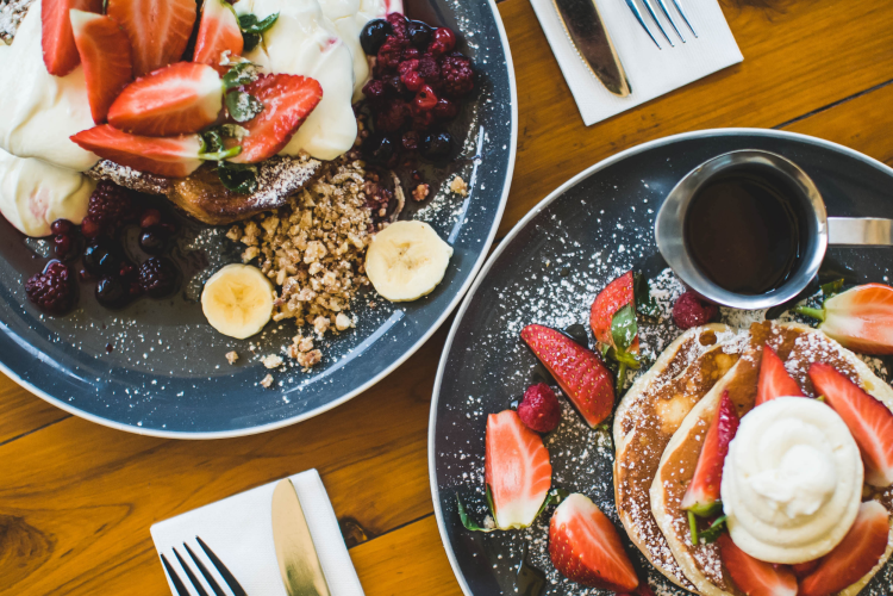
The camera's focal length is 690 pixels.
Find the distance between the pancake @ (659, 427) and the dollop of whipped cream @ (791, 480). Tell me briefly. Around 5.7cm.
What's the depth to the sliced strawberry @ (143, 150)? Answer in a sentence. I'd say 29.0cm.
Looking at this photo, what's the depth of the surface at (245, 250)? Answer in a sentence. That's 32.4cm.
